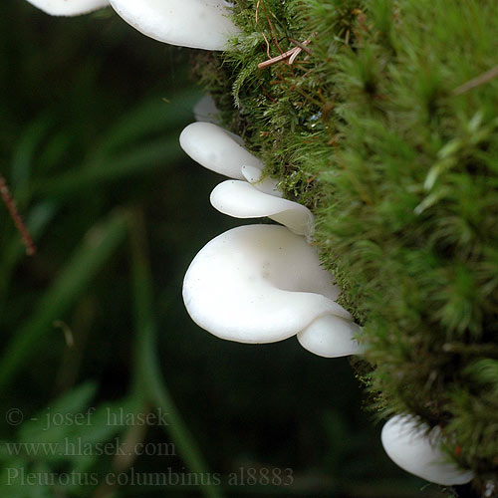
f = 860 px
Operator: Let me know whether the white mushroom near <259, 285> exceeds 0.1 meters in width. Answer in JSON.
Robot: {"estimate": false}
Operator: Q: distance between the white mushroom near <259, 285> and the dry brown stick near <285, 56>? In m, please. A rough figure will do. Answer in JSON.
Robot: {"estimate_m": 0.07}
